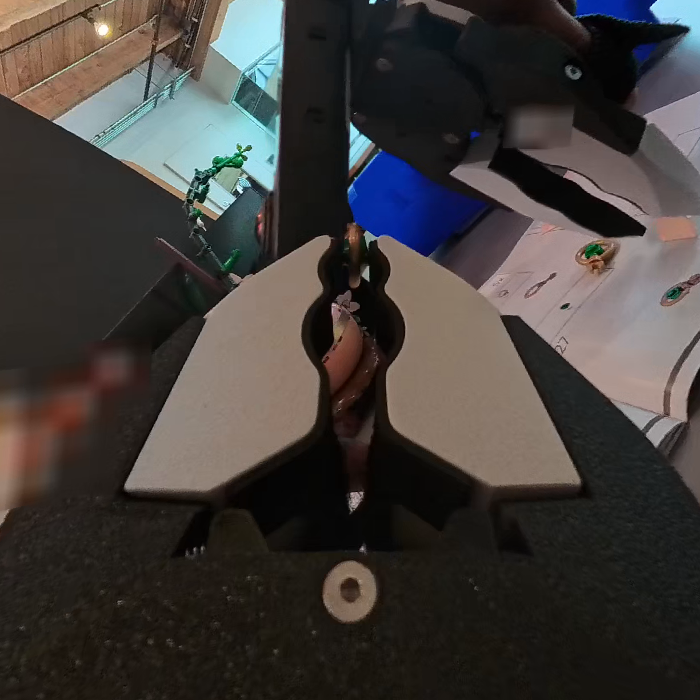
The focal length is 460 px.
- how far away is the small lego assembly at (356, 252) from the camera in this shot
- That's 13cm.
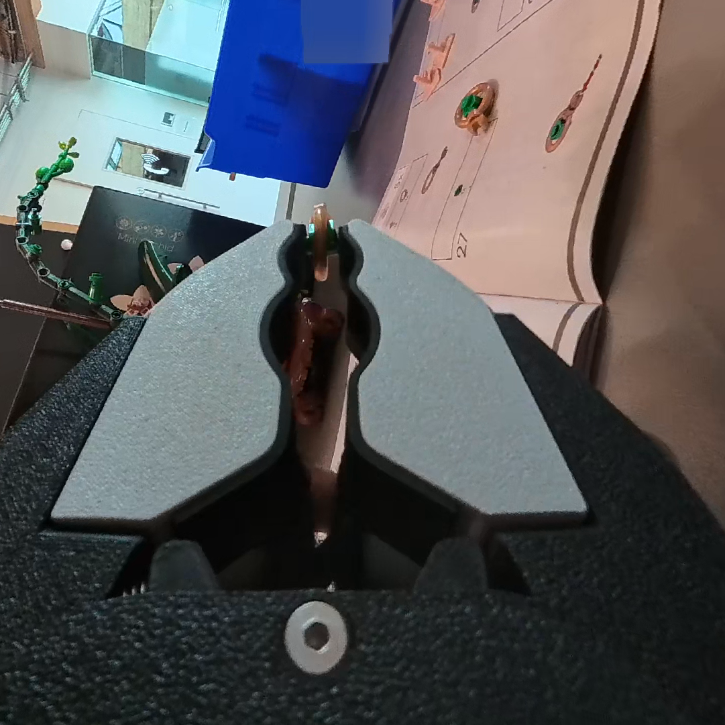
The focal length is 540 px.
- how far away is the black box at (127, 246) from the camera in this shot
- That's 40cm.
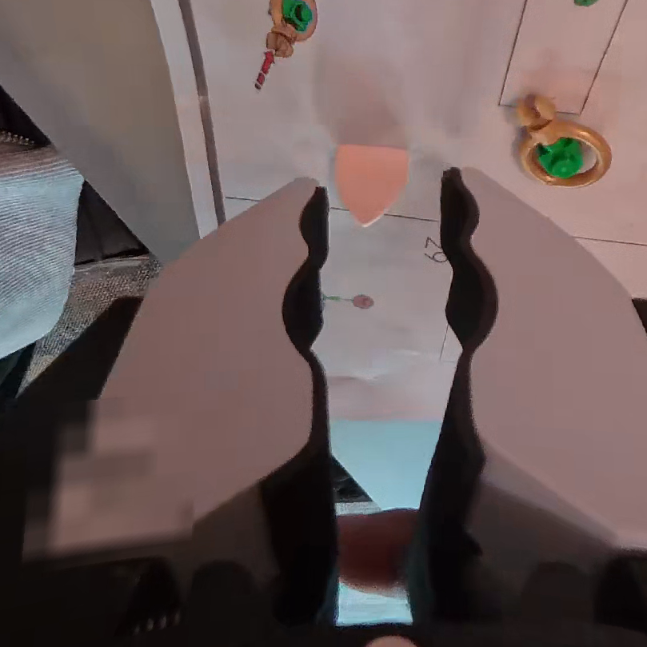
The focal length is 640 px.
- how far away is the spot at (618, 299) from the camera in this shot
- That's 9cm.
